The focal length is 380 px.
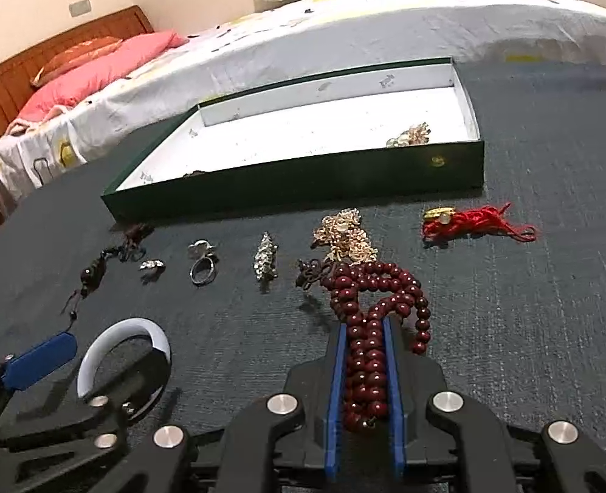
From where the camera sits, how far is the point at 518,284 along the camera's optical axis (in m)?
0.156

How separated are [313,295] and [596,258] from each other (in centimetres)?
15.2

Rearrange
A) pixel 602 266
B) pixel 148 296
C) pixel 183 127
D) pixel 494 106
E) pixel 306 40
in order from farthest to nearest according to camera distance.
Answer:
pixel 306 40
pixel 183 127
pixel 494 106
pixel 148 296
pixel 602 266

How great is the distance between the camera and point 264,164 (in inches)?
9.70

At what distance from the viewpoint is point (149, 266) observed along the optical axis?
248 mm

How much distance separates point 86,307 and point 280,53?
0.546 meters

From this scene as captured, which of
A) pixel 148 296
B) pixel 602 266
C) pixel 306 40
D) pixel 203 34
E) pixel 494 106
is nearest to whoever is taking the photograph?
pixel 602 266

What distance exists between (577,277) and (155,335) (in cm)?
22.4

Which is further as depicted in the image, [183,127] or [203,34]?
[203,34]

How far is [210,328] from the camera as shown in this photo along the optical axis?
19.8 cm

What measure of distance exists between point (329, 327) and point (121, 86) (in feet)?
3.345

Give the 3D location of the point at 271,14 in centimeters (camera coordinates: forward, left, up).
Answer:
(140.2, 17.6, 100.2)

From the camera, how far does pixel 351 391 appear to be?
104mm

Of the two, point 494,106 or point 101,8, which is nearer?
point 494,106

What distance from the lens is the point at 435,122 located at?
0.302 m

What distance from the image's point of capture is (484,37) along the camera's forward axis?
483mm

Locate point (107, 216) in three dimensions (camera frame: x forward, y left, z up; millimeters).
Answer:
(363, 214, 30)

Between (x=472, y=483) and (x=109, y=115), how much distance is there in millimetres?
977

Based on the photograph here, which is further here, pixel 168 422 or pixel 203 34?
pixel 203 34

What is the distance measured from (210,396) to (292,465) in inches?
4.39

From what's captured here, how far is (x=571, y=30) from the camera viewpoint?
0.418 meters

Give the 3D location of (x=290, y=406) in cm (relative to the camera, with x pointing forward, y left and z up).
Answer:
(7.8, 0.4, -3.5)

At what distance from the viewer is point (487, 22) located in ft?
1.541
